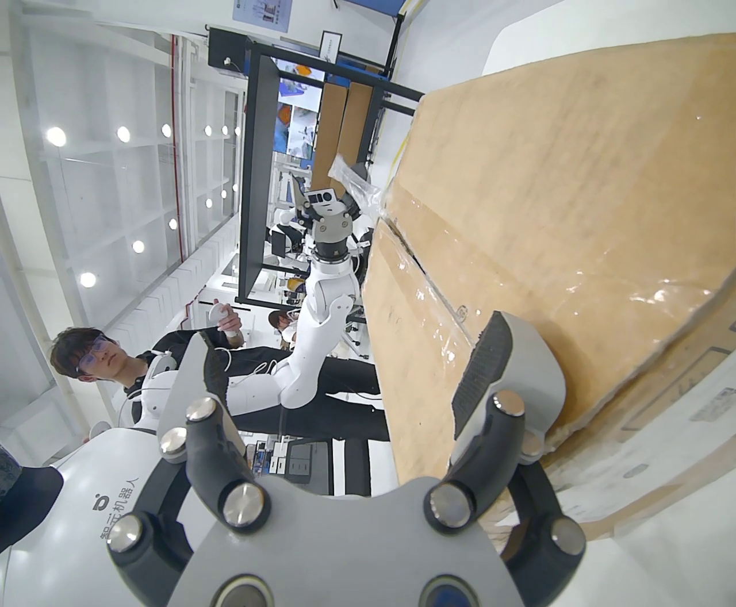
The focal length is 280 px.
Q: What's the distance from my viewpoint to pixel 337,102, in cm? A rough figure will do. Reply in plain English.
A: Pixel 337,102 appears at a camera distance of 74 centimetres.
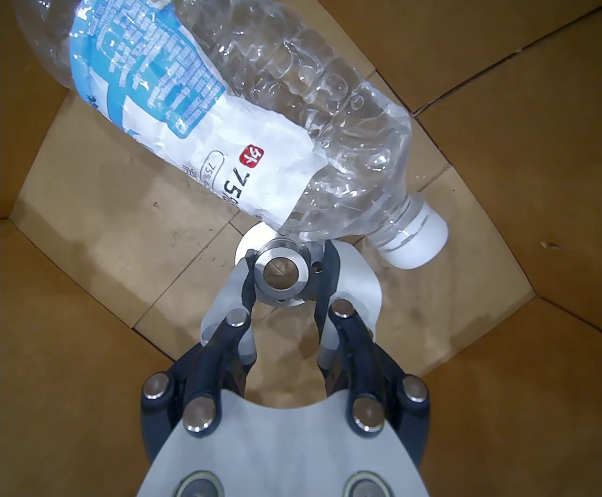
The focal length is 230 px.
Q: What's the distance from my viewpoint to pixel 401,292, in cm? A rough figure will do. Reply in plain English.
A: Pixel 401,292 appears at a camera distance of 15 centimetres.
